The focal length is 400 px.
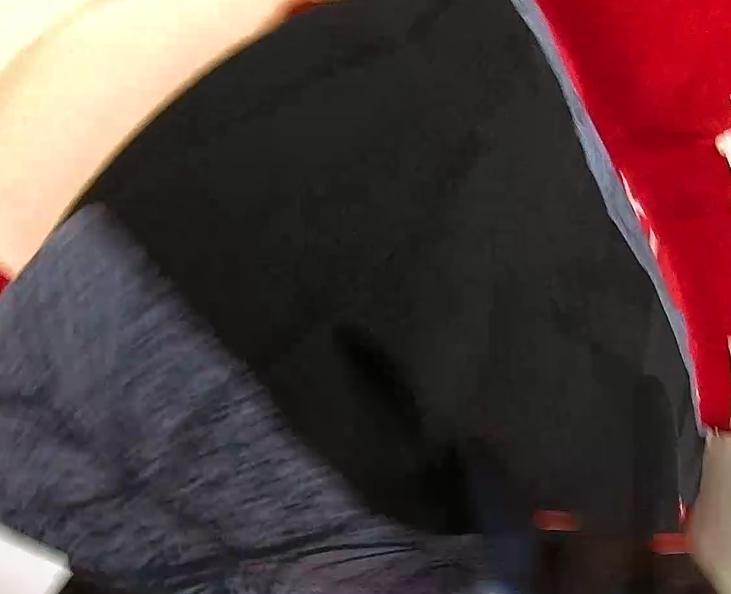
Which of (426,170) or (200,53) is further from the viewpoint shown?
(426,170)

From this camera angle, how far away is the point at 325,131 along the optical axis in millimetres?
105

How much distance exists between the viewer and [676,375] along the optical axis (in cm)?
33.5

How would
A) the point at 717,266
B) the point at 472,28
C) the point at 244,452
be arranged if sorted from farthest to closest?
1. the point at 717,266
2. the point at 472,28
3. the point at 244,452

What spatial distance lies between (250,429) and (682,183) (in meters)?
0.476

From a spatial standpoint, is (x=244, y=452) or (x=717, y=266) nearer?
(x=244, y=452)

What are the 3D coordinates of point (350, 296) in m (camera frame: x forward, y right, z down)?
(0.100, -0.004, 0.000)

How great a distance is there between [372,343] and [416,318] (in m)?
0.017

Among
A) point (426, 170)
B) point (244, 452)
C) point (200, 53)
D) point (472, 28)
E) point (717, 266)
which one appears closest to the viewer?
point (244, 452)

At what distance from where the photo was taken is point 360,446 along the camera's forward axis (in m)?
0.094

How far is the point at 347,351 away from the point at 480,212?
79mm

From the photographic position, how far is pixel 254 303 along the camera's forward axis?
84 mm

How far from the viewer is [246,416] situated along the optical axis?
0.250 feet

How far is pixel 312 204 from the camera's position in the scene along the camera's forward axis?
3.92 inches

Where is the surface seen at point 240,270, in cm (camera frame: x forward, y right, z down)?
(8.4, -2.7, -0.6)

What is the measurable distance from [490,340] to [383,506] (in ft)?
0.223

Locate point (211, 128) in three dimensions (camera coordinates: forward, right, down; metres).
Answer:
(0.086, -0.038, -0.042)

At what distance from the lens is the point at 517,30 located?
0.183 meters

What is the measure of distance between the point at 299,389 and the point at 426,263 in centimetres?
5.5

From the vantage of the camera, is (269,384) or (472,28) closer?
(269,384)

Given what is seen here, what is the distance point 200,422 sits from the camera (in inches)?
2.77

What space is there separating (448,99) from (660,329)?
314mm

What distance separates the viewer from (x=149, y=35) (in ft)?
0.277
